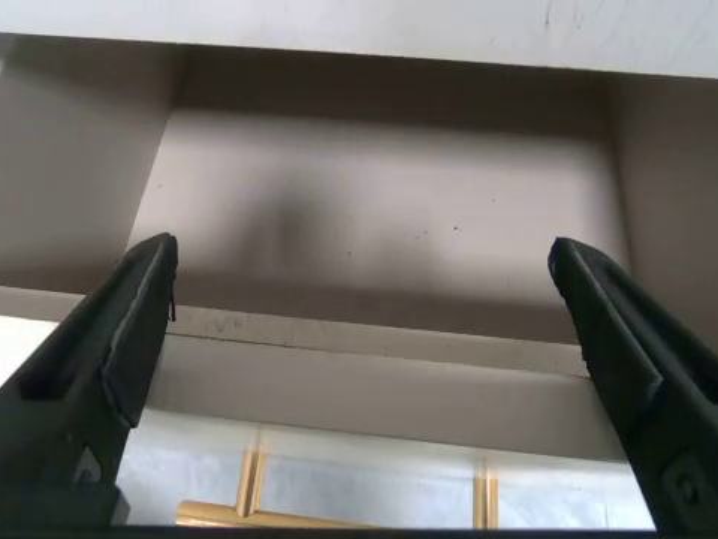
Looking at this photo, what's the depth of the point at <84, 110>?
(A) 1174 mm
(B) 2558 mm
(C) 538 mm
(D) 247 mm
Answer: D
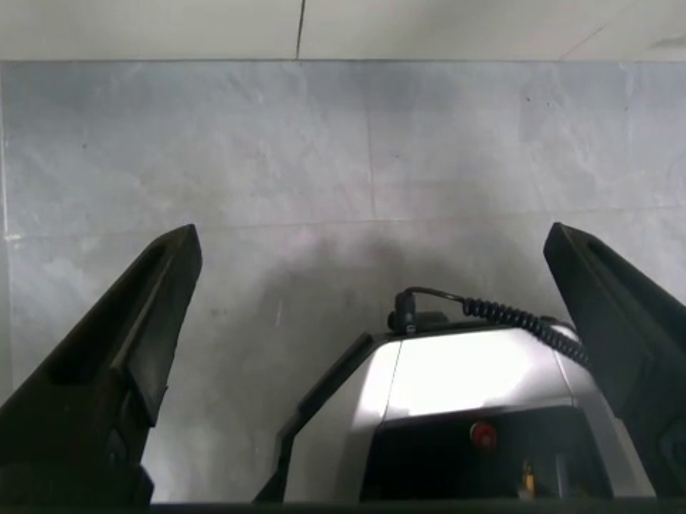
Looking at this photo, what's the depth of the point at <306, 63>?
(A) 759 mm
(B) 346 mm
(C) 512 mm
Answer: A
